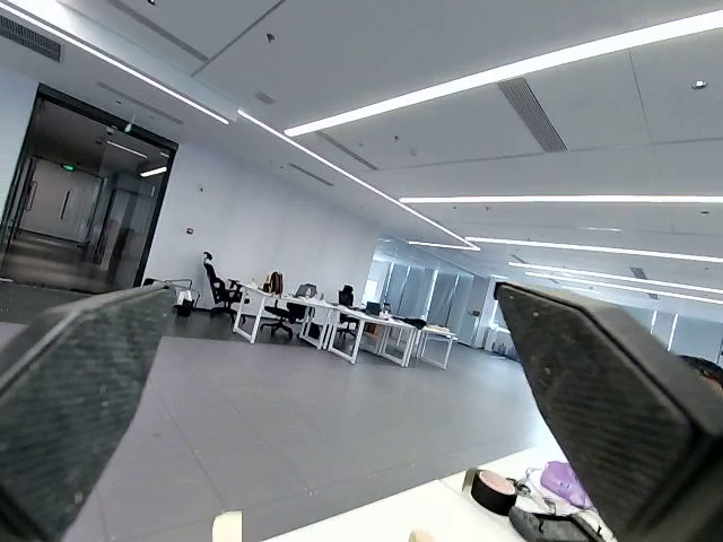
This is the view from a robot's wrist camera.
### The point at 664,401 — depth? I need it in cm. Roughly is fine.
around 5 cm

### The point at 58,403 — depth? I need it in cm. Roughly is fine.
around 5 cm

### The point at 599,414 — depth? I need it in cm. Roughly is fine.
around 6 cm

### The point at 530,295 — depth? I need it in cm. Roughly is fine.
around 8 cm

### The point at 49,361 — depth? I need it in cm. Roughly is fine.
around 5 cm

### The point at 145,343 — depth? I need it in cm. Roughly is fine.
around 8 cm

